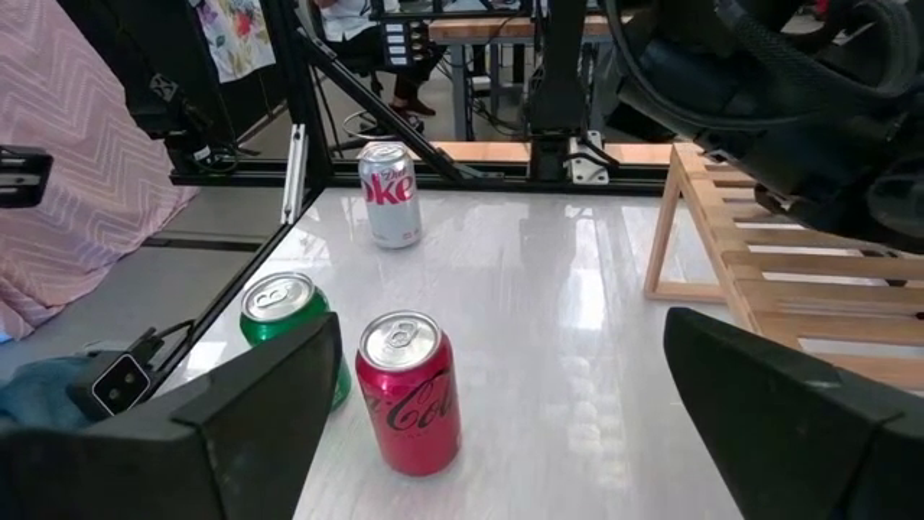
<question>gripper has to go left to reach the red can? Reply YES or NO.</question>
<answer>YES</answer>
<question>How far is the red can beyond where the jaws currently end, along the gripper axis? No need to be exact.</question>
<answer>151 millimeters</answer>
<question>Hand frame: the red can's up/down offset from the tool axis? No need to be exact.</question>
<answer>113 millimeters down</answer>
